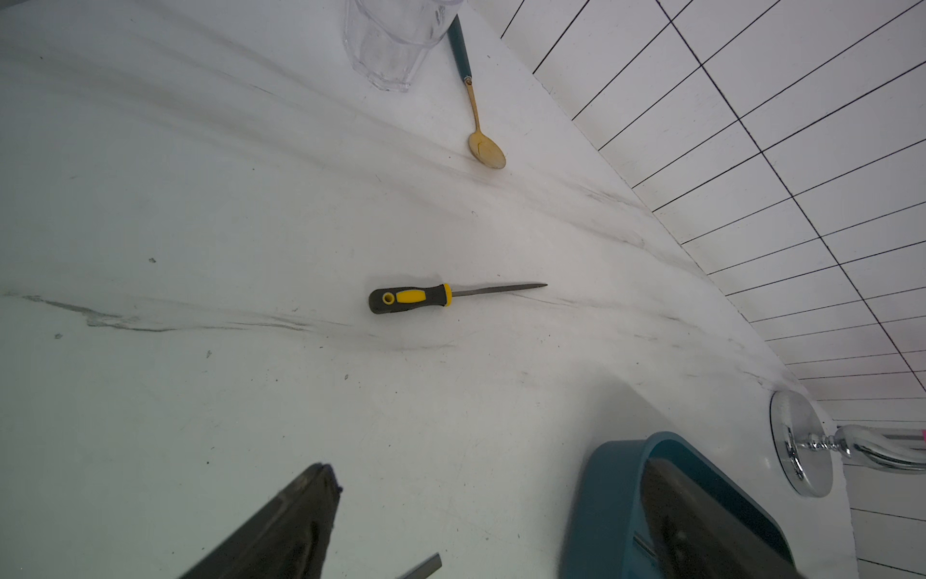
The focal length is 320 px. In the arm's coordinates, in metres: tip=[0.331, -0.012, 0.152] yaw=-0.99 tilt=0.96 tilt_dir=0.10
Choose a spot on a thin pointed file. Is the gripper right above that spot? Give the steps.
Thin pointed file: at (440, 297)
Going straight down, the gripper lands at: (357, 444)
Gap right in the picture ≈ 0.047 m
Gap up in the picture ≈ 0.095 m
Picture right, in the arm's axes = (cos(yaw), sin(yaw)) = (cos(-0.99), sin(-0.99)) = (0.549, -0.836)
Picture up, in the arm's axes = (-sin(yaw), cos(yaw)) = (0.836, 0.549)
Move = gap right × picture right + gap up × picture up = 0.047 × (0.549, -0.836) + 0.095 × (0.836, 0.549) = (0.105, 0.013) m
New position = tip + move = (0.331, -0.012) + (0.105, 0.013) = (0.436, 0.001) m
Length of the move = √(0.105² + 0.013²) = 0.106 m
Lined up (within 0.02 m)? 0.106 ≥ 0.02, so no
